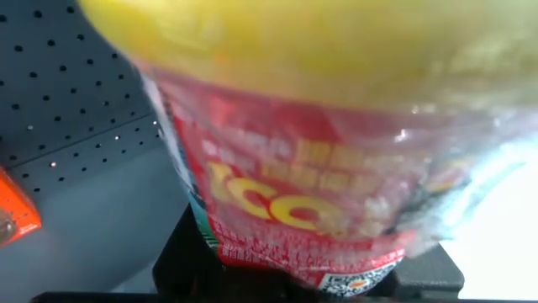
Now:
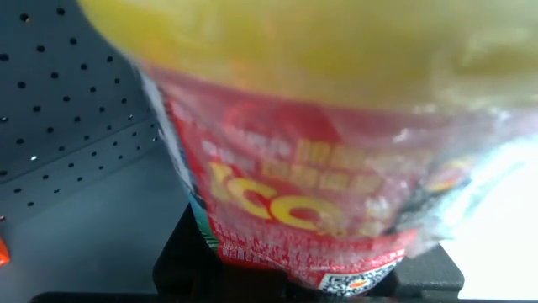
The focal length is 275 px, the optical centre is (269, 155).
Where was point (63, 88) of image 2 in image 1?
[70, 81]
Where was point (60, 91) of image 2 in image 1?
[68, 83]
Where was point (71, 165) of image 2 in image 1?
[75, 155]
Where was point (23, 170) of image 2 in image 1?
[31, 156]
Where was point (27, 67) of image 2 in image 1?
[38, 60]
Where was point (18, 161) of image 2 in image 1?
[27, 147]
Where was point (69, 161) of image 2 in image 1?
[74, 150]
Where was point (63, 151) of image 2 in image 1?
[69, 141]
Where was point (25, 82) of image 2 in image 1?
[36, 73]
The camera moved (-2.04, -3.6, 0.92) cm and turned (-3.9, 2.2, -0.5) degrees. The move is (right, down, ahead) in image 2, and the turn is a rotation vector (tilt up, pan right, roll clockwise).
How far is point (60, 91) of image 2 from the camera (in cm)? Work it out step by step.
Same point in image 1: (68, 83)
Lens distortion: small
With the camera's turn undone = (68, 83) rotated by (3.9, -2.2, 0.5) degrees = (48, 58)
Disparity in y = 58 - 91 = -33 px
Pixels from centre = 58 - 155 = -97 px
Depth = (focal length * move down - pixels from centre * move ahead) / disparity = (275 * (-3.6) - (-97) * 0.92) / (-33) = (-990 - (-89.24)) / (-33) = -900.76 / (-33) = 27.3 cm
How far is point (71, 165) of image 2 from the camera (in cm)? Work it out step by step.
Same point in image 1: (75, 155)
Lens distortion: small
With the camera's turn undone = (75, 155) rotated by (3.9, -2.2, 0.5) degrees = (58, 134)
Disparity in y = 134 - 165 = -31 px
Pixels from centre = 134 - 155 = -21 px
Depth = (focal length * move down - pixels from centre * move ahead) / disparity = (275 * (-3.6) - (-21) * 0.92) / (-31) = (-990 - (-19.32)) / (-31) = -970.68 / (-31) = 31.3 cm
